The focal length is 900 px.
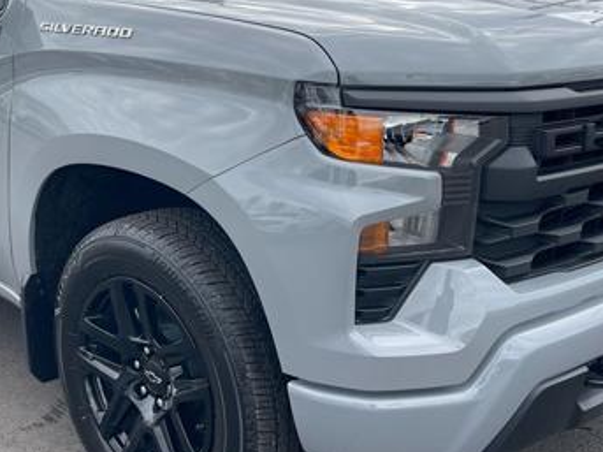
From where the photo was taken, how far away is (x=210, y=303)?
7.01 ft

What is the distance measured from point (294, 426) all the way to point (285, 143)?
685mm

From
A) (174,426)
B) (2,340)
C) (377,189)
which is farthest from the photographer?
(2,340)

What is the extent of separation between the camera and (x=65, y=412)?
321cm

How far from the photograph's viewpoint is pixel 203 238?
2228 millimetres

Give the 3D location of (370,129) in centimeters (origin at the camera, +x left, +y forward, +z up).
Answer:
(-14, 193, 21)

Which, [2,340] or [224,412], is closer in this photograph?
[224,412]

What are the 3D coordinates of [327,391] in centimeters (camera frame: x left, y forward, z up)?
(-6, 202, -36)

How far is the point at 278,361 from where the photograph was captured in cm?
214

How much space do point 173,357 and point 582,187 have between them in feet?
3.53

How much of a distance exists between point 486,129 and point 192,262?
75 centimetres

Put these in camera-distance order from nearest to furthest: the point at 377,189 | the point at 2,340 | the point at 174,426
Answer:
the point at 377,189
the point at 174,426
the point at 2,340

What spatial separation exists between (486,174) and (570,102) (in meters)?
0.26

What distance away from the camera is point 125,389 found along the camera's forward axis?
2504 mm

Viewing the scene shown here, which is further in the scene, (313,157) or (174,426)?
(174,426)

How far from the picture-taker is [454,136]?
1952 millimetres

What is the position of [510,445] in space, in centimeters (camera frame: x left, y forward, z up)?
(-46, 209, -48)

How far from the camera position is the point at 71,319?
8.41ft

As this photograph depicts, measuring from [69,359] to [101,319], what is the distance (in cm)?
18

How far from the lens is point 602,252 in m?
2.26

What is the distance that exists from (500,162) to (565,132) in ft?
0.62

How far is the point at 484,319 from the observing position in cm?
195
